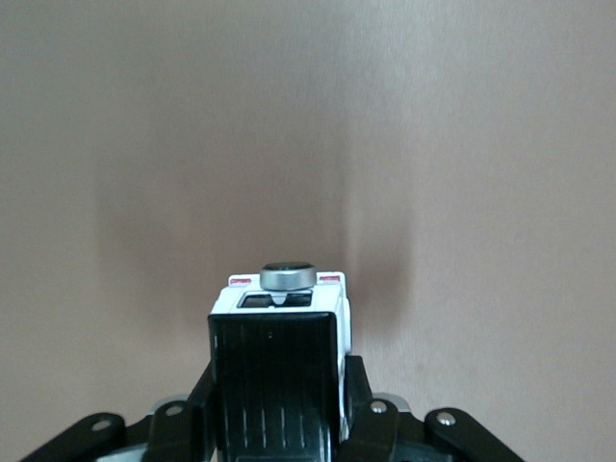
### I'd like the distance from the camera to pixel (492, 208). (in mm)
Around 161mm

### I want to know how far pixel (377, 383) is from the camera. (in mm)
Around 171mm

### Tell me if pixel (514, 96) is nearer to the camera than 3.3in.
No

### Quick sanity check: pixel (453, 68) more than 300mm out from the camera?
No

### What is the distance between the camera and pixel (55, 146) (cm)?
Around 17.1cm

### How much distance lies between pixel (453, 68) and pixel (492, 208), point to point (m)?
Around 0.062m

